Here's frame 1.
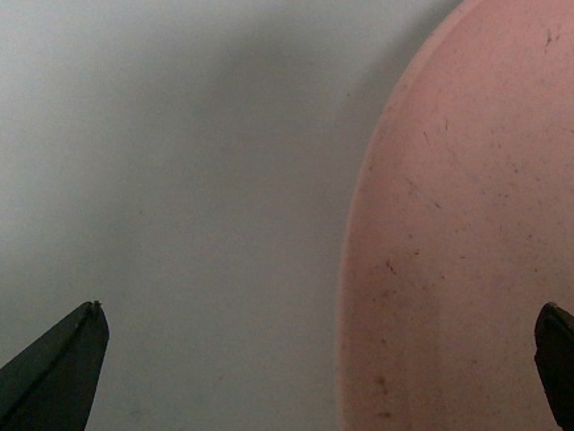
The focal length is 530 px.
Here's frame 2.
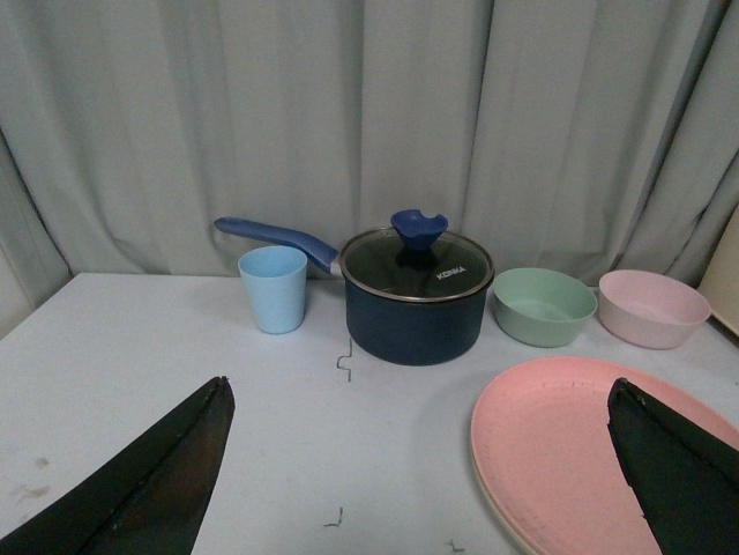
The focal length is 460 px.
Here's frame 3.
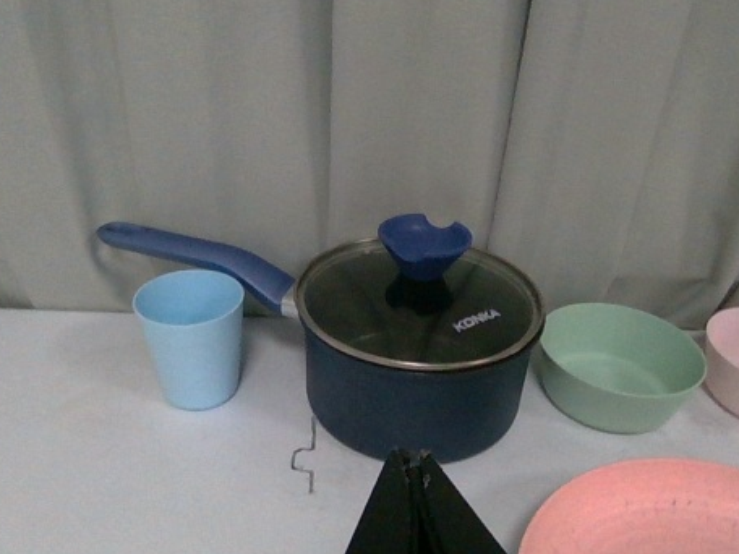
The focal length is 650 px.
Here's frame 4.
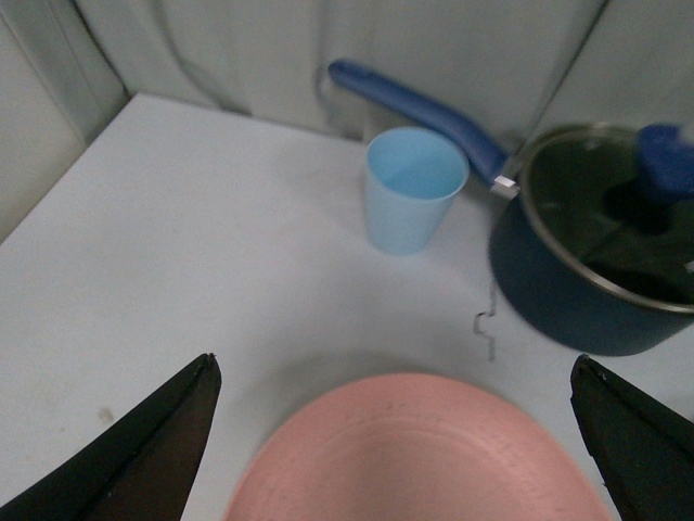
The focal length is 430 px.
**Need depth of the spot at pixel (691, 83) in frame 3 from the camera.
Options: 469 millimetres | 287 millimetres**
469 millimetres

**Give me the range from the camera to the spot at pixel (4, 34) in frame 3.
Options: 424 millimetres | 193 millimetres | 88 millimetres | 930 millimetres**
424 millimetres

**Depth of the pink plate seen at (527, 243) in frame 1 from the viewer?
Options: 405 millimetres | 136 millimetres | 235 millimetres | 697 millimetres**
136 millimetres

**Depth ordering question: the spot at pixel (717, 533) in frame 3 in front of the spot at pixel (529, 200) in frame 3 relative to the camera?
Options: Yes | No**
Yes

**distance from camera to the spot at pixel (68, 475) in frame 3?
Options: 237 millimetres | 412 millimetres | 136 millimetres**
412 millimetres

